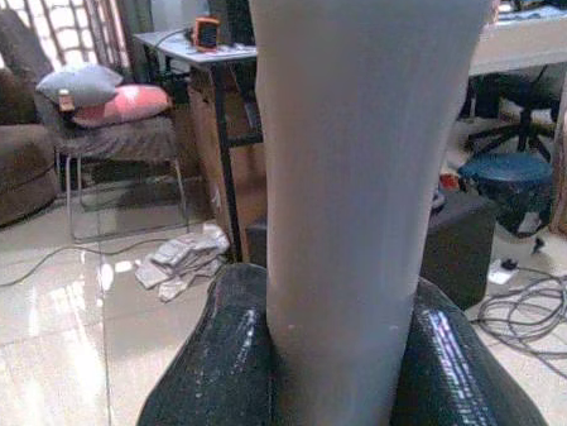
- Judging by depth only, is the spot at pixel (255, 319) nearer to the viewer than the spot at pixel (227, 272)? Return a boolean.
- True
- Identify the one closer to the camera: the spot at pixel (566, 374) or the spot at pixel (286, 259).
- The spot at pixel (286, 259).
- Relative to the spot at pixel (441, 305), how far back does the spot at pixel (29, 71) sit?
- 156.8 cm.
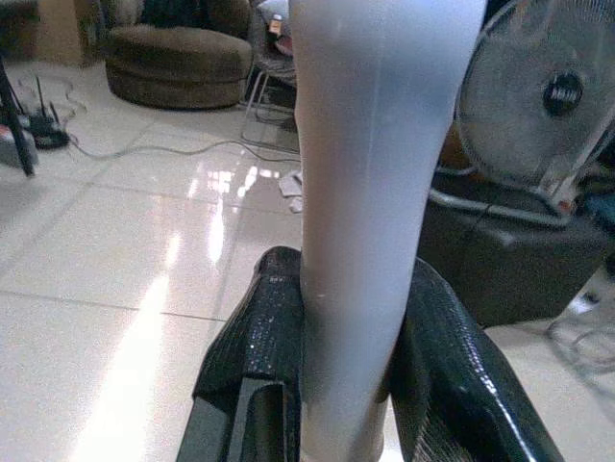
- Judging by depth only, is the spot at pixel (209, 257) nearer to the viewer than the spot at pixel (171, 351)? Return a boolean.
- False
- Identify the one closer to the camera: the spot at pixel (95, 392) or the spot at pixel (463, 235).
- The spot at pixel (95, 392).
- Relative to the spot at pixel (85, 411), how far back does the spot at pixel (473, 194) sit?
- 28.1 cm.
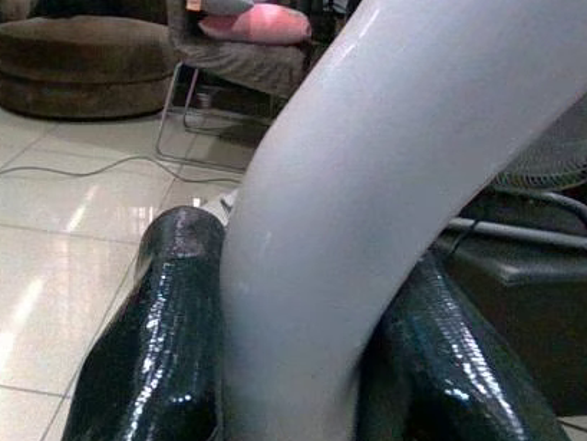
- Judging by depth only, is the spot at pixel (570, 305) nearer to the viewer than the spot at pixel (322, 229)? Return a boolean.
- False
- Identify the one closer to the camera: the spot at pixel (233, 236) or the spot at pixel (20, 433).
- The spot at pixel (233, 236).
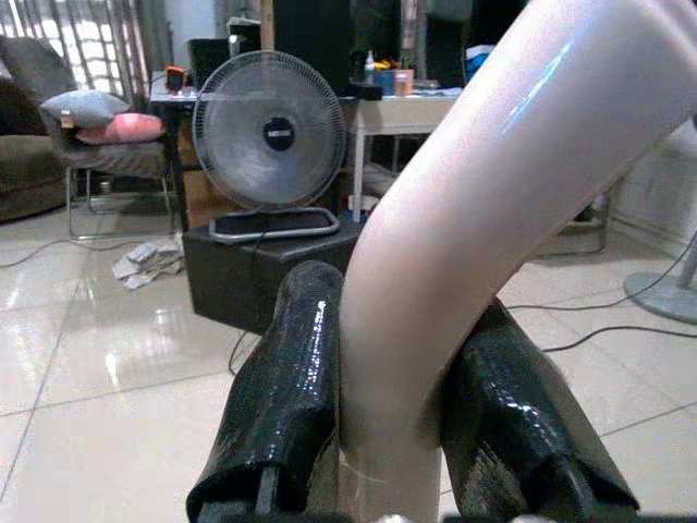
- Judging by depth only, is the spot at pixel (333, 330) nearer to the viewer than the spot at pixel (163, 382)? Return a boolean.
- True
